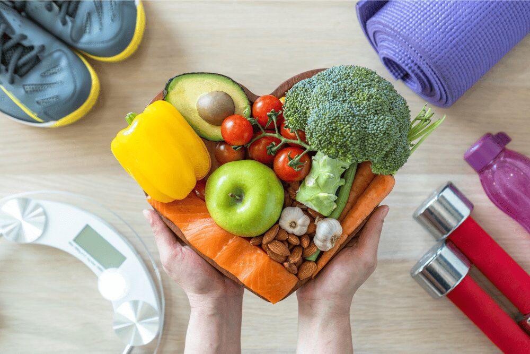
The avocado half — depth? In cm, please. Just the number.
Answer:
52.9
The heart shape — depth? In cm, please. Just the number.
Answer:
52.6
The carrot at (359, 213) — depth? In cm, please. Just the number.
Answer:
52.8
